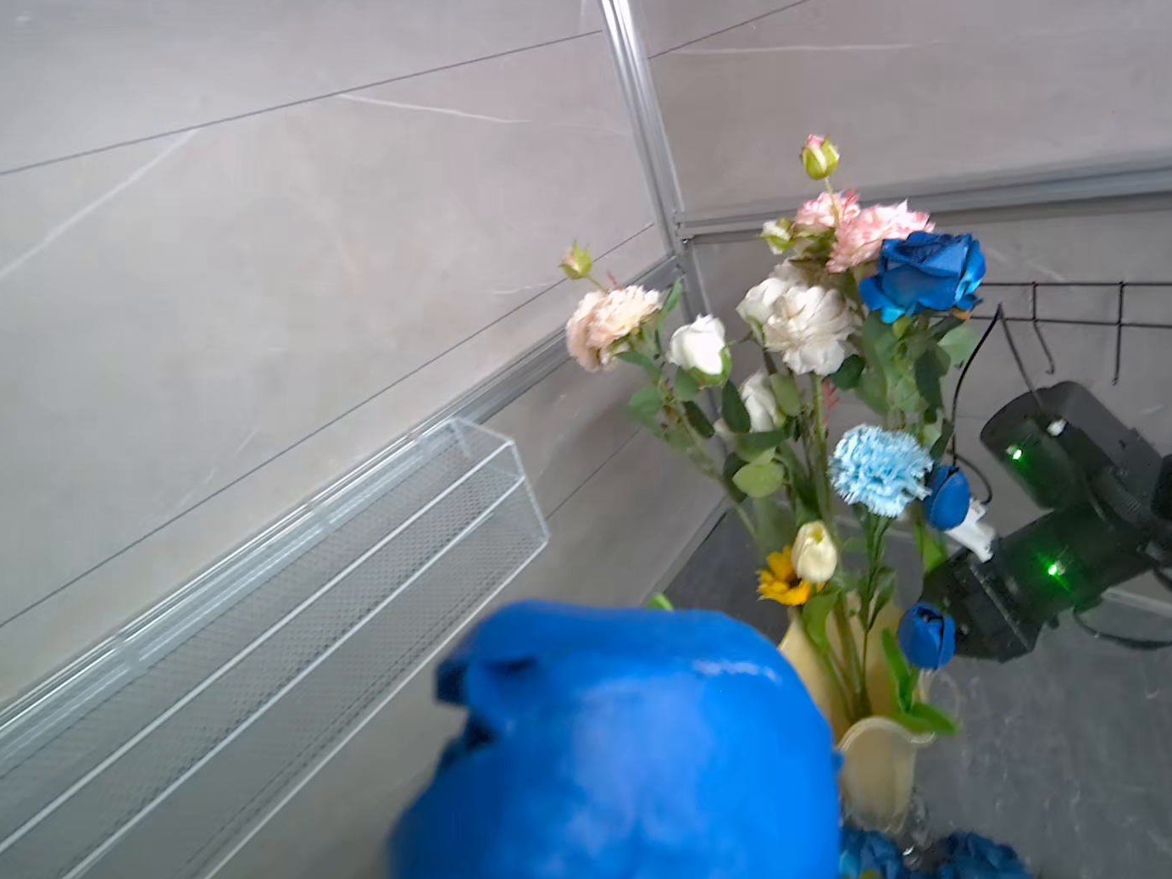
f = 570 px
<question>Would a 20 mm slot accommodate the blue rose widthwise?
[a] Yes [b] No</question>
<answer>b</answer>
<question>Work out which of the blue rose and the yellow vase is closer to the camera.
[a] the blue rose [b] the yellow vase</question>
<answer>a</answer>
